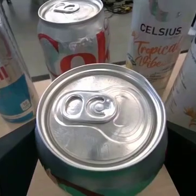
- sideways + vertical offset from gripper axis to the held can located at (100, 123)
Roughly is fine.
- Correction is 4 mm left and 18 mm up.
